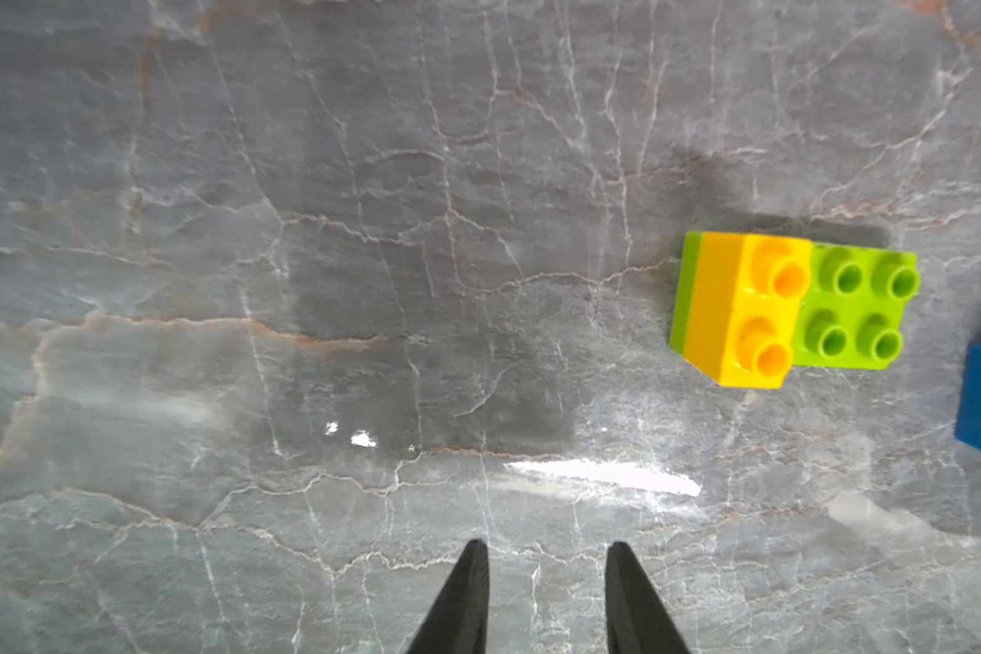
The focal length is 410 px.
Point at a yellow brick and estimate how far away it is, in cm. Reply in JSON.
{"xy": [754, 269], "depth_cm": 9.0}
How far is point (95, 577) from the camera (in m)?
0.116
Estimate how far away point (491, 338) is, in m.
0.112
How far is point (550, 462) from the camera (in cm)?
12.4
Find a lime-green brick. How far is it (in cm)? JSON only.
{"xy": [864, 281], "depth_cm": 10.6}
